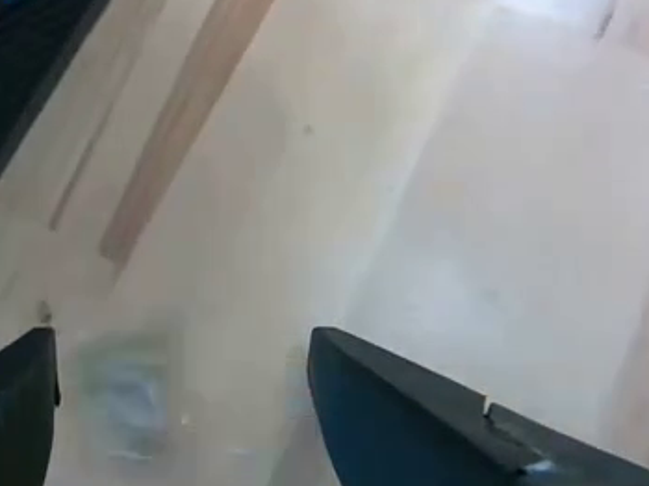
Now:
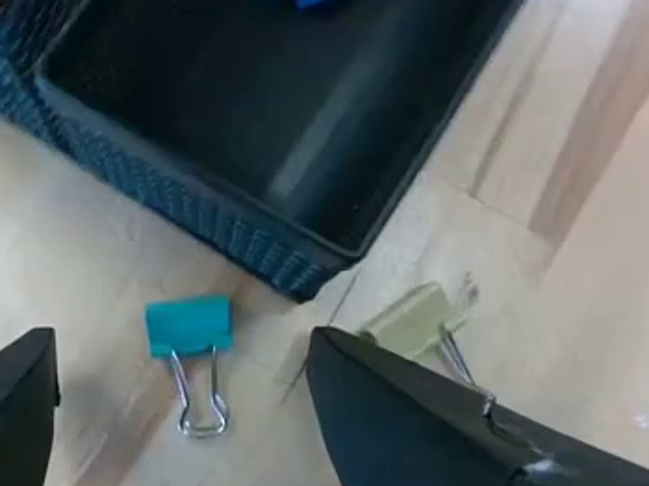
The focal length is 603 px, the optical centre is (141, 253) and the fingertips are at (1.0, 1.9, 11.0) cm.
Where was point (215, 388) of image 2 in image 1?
out of view
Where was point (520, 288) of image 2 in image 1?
[89, 308]
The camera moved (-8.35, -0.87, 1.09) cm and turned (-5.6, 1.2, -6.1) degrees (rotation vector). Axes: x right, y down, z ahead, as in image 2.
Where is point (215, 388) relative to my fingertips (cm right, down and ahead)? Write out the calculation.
Match in image 1: out of view, so can't triangulate
Depth by eye ≈ 11.1 cm
Right of the camera = (x − centre x) × depth / focal length = (215 − 141) × 11.1 / 603 = 1.4 cm
Down from the camera = (y − centre y) × depth / focal length = (388 − 253) × 11.1 / 603 = 2.5 cm
Offset = (right, down, depth) − fingertips = (1.4, 2.5, 11.1) − (1.0, 1.9, 11.0) = (0.4, 0.6, 0.1) cm
Is that point where the fingertips would close? yes
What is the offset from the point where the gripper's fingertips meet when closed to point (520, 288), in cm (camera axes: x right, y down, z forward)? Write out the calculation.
Match in image 1: (89, 308)
Lens distortion: small
With the camera's turn undone = (89, 308) rotated by (5.6, -1.2, 6.1) degrees = (74, 243)
Parallax in x = 74 − 520 = -446 px
Pixels from centre = 74 − 141 = -67 px
Depth = (focal length × move right − pixels from centre × move ahead) / parallax = (603 × (-8.35) − (-67) × 1.09) / (-446) = (-5035.05 − (-73.03)) / (-446) = -4962.02 / (-446) = 11.1 cm
Right of the camera = (x − centre x) × depth / focal length = (520 − 141) × 11.1 / 603 = 7.0 cm
Down from the camera = (y − centre y) × depth / focal length = (288 − 253) × 11.1 / 603 = 0.6 cm
Offset = (right, down, depth) − fingertips = (7.0, 0.6, 11.1) − (1.0, 1.9, 11.0) = (6.0, -1.3, 0.1) cm
Is that point where the fingertips would close? no
